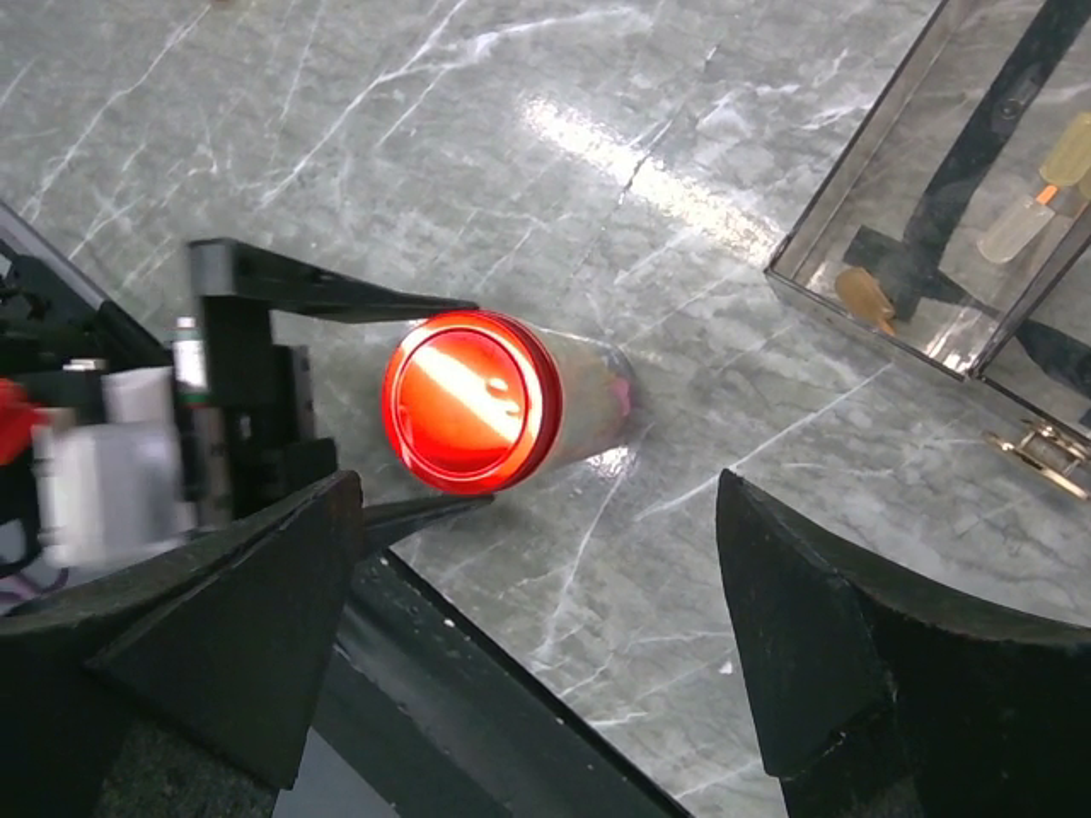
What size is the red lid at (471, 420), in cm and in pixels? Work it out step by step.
Real span ≈ 6.0 cm
Endpoints: (471, 312), (471, 493)
Apparent span = 493 - 312 = 181 px
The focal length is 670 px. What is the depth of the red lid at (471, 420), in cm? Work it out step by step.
Depth = focal length × real span / apparent span = 670 × 6.0 / 181 = 22.2 cm
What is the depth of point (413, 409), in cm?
23.2
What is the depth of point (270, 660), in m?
0.103
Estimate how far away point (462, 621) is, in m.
0.375
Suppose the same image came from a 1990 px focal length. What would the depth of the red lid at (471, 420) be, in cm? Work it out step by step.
Depth = focal length × real span / apparent span = 1990 × 6.0 / 181 = 66.0 cm
